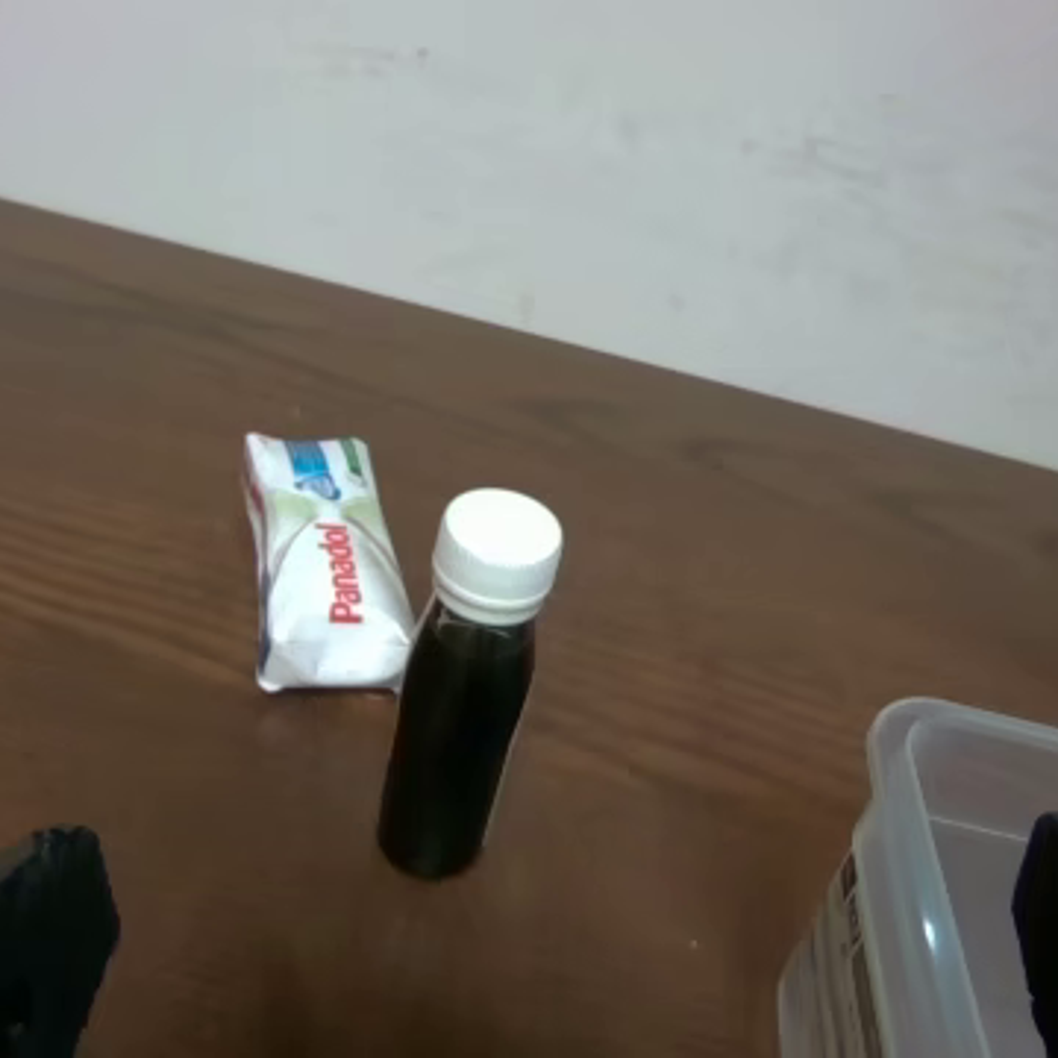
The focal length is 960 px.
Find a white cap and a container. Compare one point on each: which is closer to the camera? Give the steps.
White cap: pixel (498, 539), depth ≈ 22.2 cm
Container: pixel (903, 980), depth ≈ 16.0 cm
Comparison: 16.0 < 22.2
Answer: container
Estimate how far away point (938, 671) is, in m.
0.408
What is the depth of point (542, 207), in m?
0.558
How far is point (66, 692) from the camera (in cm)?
29.9
